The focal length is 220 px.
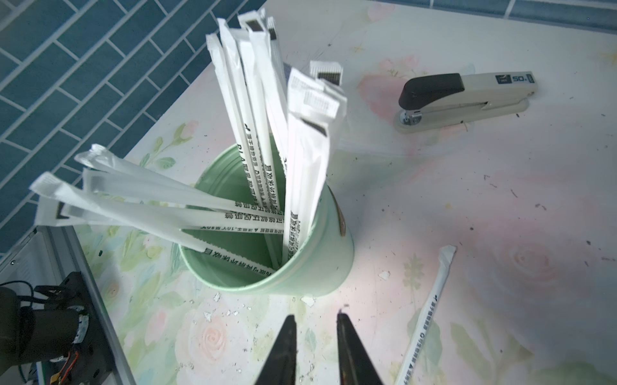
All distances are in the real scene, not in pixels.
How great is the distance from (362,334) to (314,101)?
0.768 feet

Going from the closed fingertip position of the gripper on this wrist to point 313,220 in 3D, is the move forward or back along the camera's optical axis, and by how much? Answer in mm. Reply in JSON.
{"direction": "forward", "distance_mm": 35}

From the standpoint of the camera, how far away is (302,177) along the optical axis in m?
0.109

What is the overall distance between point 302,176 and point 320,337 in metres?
0.206

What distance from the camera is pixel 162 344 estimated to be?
296 millimetres

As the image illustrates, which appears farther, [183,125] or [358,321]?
[183,125]

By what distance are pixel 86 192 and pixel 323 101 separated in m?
0.123

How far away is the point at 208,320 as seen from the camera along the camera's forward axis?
0.949 ft

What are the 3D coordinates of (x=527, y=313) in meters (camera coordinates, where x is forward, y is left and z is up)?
(0.202, -0.202, -0.099)

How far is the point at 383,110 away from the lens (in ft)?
1.085

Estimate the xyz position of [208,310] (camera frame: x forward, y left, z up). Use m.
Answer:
(0.295, 0.141, -0.140)

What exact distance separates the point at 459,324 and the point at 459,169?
162mm

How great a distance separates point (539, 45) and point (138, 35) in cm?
70.3

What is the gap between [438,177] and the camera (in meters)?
0.271

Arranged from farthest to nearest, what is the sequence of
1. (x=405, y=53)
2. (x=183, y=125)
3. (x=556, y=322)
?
(x=183, y=125) → (x=405, y=53) → (x=556, y=322)

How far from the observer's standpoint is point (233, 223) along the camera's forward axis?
171mm

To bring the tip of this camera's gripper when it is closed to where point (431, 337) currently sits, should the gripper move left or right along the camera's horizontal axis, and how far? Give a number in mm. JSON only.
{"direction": "right", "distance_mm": 119}

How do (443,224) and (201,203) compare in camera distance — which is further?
(443,224)

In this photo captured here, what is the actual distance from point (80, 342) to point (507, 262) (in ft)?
1.846

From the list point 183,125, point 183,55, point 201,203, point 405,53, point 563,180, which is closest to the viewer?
point 201,203

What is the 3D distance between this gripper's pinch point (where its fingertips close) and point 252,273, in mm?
109

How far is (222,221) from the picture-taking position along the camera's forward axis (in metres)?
0.165

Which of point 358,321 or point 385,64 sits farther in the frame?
point 385,64

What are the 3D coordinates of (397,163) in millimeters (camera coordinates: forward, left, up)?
(292, -117, 46)

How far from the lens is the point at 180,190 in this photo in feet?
0.470

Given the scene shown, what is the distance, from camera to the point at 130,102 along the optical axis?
493 mm

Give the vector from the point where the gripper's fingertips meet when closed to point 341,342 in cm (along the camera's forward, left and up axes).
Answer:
(-1.3, -1.1, 0.0)
